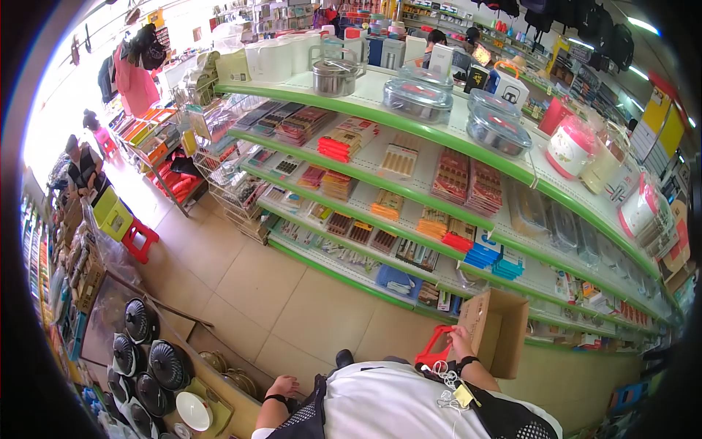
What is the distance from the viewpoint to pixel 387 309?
146.8 cm

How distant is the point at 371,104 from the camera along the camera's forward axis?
0.56 metres

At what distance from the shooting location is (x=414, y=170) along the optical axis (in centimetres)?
77.3

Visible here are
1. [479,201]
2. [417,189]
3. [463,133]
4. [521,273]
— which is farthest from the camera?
[521,273]

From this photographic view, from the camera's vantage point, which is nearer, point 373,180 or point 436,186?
point 436,186

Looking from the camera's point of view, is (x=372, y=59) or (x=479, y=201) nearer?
(x=479, y=201)

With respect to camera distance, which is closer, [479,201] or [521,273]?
[479,201]

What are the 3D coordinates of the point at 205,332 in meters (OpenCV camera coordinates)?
(-1.089, 0.834, 1.099)

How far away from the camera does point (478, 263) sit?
0.89 m

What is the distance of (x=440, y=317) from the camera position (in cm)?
142.4

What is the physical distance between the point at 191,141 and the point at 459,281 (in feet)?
5.39

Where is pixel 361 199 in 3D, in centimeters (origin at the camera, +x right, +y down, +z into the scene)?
(-0.6, -5.3, 97.8)

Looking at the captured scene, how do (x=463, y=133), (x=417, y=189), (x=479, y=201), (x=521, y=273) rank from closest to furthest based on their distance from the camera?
(x=463, y=133) < (x=479, y=201) < (x=417, y=189) < (x=521, y=273)

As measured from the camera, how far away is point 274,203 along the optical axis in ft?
4.40

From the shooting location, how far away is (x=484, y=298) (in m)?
0.93

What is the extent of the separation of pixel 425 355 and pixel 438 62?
1.65 meters

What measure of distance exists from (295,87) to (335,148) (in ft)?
0.84

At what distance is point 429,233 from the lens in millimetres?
894

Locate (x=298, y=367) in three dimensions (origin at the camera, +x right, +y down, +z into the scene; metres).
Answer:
(-0.455, 1.085, 1.245)

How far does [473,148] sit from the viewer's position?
51.6 centimetres

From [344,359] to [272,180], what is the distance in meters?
1.24

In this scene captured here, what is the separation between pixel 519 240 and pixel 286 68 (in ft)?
3.48

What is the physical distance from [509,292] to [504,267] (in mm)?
444
